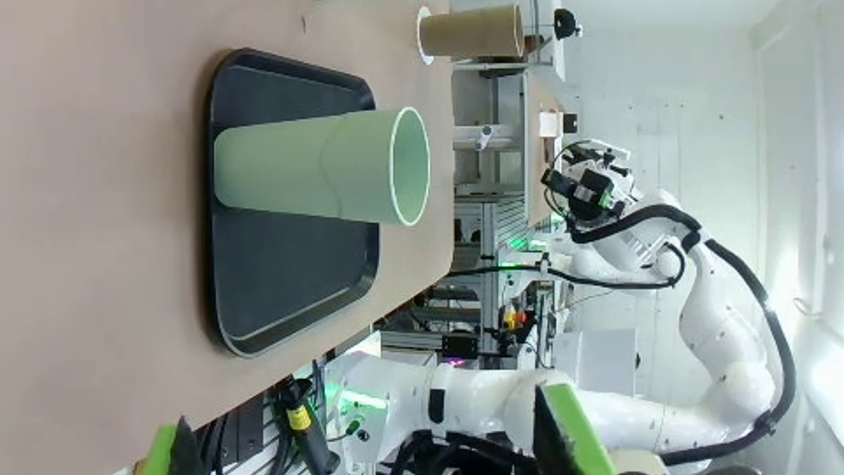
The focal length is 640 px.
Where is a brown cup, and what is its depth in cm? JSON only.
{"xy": [485, 32], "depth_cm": 96.3}
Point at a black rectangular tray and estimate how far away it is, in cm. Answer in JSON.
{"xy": [286, 269], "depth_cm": 61.8}
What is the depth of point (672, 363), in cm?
352.1
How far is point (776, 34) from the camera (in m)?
3.306
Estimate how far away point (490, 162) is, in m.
2.906
